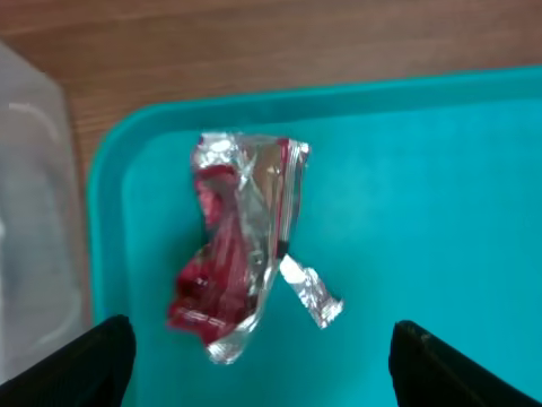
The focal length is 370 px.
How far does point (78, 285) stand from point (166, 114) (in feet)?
0.375

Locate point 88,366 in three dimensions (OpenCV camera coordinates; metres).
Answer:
(-0.037, 0.033, 0.072)

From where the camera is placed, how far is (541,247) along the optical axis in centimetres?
20.8

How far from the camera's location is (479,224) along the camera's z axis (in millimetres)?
210

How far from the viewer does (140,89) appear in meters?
0.224

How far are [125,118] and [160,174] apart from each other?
3.7 cm

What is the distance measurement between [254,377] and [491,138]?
193mm

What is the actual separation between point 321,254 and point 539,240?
0.123 metres

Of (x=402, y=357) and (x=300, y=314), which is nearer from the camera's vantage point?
(x=402, y=357)

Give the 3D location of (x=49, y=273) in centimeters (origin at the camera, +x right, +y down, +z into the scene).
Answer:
(-12.7, 4.0, 20.5)

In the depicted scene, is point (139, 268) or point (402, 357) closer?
point (402, 357)

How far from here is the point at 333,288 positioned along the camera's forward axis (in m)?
0.211

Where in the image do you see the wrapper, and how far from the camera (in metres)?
[239,239], 0.184 metres

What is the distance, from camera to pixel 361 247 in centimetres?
21.2

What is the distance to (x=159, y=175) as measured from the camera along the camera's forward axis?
0.714ft

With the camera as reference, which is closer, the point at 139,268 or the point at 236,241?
the point at 236,241

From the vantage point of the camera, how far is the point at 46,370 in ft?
0.206

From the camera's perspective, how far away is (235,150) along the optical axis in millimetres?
198
